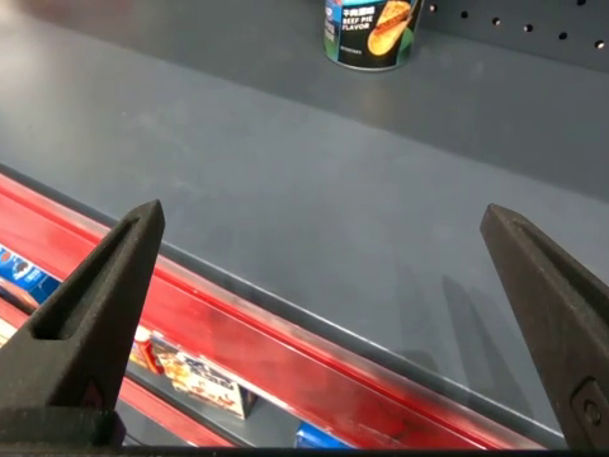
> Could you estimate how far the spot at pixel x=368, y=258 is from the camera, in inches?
Approximately 8.4 in.
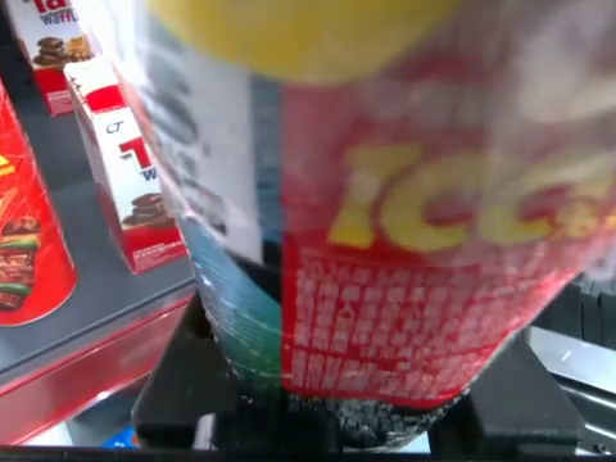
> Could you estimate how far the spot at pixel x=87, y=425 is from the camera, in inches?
Approximately 10.6 in.
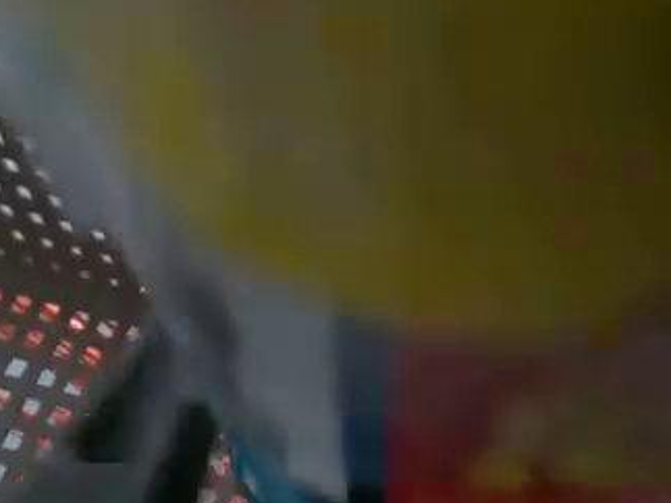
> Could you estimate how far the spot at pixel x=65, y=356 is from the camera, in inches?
Approximately 9.7 in.
